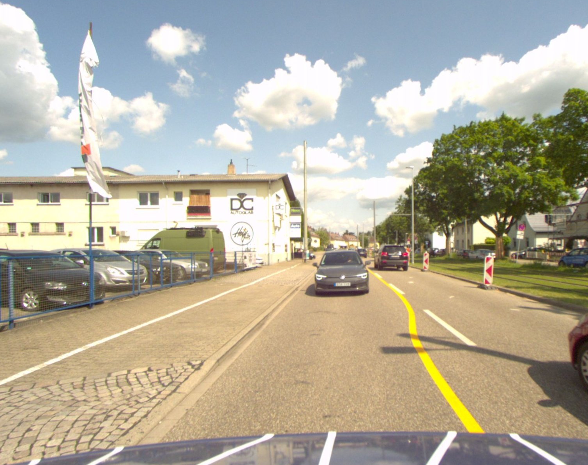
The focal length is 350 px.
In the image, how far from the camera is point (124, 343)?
249 inches

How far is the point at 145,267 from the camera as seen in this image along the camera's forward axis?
11.1 m

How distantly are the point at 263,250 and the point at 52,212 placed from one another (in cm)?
1867

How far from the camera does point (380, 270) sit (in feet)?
74.8

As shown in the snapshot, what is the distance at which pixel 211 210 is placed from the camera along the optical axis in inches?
1232

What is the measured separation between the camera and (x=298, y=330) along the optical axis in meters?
7.18

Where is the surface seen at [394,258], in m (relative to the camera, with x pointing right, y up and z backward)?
(6.06, -1.53, -20.34)

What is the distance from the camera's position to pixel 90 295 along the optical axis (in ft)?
29.1

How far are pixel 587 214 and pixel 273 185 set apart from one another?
1464 inches

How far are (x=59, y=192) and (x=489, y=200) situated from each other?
1583 inches

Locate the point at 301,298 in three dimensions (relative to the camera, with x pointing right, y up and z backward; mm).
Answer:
(321, -2209, -11682)

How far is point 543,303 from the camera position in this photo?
897cm

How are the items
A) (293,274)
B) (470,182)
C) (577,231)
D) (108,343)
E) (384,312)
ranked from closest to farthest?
(108,343)
(384,312)
(293,274)
(470,182)
(577,231)

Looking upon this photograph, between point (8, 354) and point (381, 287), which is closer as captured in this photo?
point (8, 354)

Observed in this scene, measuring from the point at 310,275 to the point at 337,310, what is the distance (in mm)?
11432

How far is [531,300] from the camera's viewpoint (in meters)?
9.60

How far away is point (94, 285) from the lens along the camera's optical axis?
29.8 feet

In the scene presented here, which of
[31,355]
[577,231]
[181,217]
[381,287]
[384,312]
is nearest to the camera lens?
[31,355]

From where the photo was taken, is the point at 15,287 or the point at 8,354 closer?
the point at 8,354

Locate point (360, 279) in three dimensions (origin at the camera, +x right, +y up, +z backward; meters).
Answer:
(2.16, -1.51, -11.04)

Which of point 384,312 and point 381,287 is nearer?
point 384,312

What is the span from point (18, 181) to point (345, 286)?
35057 millimetres

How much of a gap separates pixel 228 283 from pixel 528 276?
1567 centimetres
